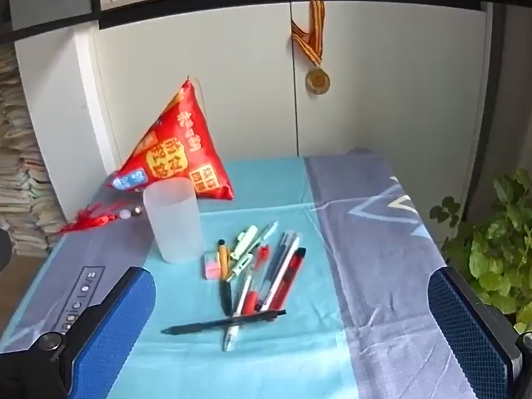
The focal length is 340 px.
### Should a gripper that must stay clear of the frosted plastic cup at (174, 217) avoid moving right from the black pen at (266, 316), as seen by the camera?
A) no B) yes
A)

### To slide the red tassel at (89, 219) to the nearest side edge of the photo, which way should it move, left or right?
A) right B) left
B)

### If the two objects were actually the same size, which would look bigger in the image, the leafy plant at (526, 261) or the black pen at (266, 316)?
A) the black pen B) the leafy plant
A)

### After swapping the red tassel at (89, 219) with the frosted plastic cup at (174, 217), is the red tassel at (89, 219) on the left or right side of the frosted plastic cup at (174, 217), as seen by the camera?
A) left B) right
B)

### If you read the image row by row starting at the bottom edge, which of the black pen at (266, 316) or the frosted plastic cup at (174, 217) comes up first?
A) the frosted plastic cup B) the black pen
B)

### If the leafy plant at (526, 261) should be pushed away from the black pen at (266, 316), do the fingers go on its left or right side in the camera image?
A) right B) left
B)

